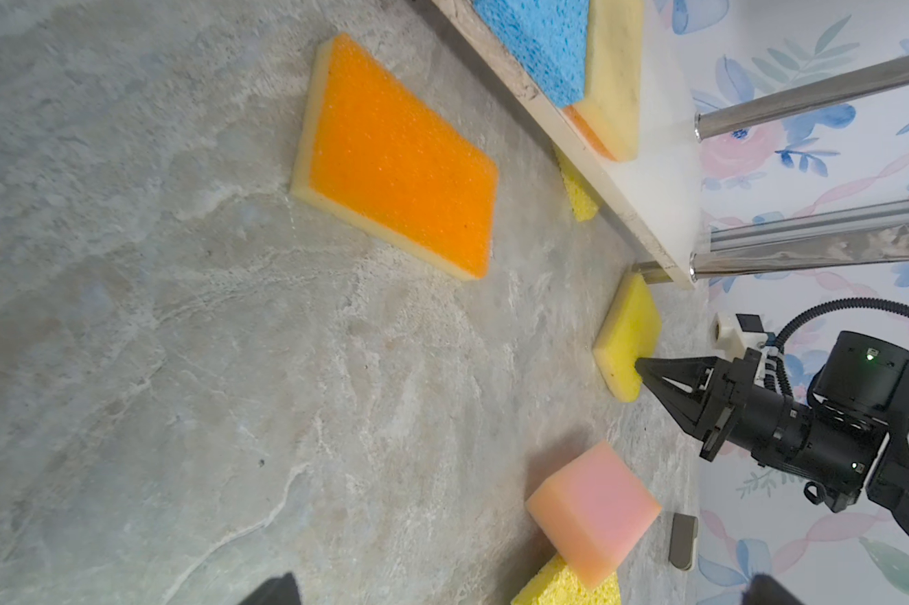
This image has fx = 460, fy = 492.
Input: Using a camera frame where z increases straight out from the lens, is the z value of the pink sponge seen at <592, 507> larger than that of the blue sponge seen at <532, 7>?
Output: Yes
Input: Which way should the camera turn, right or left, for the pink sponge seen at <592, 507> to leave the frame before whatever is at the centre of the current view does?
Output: Left
